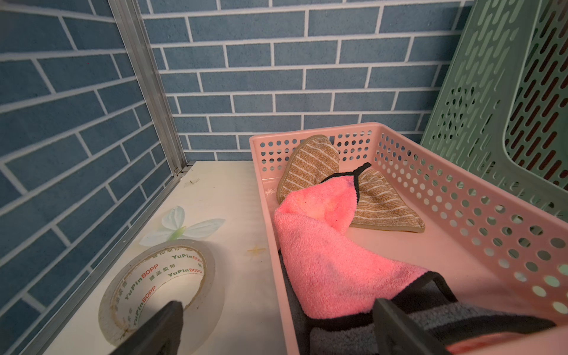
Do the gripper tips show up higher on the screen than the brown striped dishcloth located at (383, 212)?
no
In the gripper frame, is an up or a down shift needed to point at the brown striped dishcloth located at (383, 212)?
down
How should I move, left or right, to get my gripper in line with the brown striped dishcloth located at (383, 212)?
right
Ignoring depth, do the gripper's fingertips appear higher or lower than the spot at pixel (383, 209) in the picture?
lower
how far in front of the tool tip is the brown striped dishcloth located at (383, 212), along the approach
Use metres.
0.166 m
